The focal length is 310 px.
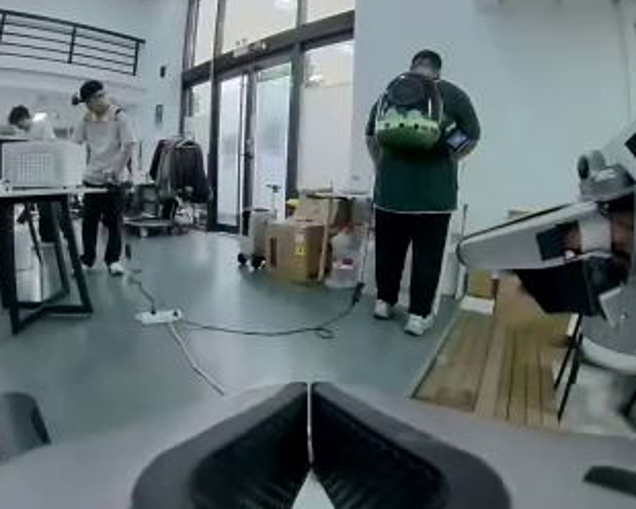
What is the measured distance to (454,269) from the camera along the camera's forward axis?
225.5 cm

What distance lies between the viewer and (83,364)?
1124mm

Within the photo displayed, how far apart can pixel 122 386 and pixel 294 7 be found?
424.5cm

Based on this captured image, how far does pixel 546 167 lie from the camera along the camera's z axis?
1.953 m

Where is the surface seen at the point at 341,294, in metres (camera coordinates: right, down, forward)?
(0.178, 0.303, 2.319)

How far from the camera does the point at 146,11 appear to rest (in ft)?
14.909

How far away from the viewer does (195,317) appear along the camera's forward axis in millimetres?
1751

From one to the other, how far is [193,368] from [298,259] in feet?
4.305

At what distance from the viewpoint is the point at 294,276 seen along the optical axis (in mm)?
2479

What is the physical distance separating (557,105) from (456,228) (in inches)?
47.85

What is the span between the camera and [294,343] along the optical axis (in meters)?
1.567

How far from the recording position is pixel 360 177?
2.760 meters

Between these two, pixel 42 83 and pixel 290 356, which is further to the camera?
pixel 42 83

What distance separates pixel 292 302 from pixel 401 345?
0.807 m

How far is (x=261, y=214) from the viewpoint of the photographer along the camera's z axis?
2.716 m

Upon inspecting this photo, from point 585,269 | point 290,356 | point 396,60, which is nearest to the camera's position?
point 585,269

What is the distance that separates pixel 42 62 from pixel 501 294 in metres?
6.826

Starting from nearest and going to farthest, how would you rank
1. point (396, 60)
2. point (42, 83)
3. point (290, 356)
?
1. point (290, 356)
2. point (396, 60)
3. point (42, 83)

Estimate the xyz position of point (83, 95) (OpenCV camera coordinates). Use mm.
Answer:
(-1791, -1199, 1823)

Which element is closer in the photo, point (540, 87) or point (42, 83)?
point (540, 87)

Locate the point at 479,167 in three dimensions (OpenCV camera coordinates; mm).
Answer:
(1269, -671, 2227)

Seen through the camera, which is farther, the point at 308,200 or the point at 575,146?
the point at 308,200

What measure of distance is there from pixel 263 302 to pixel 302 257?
0.510 m
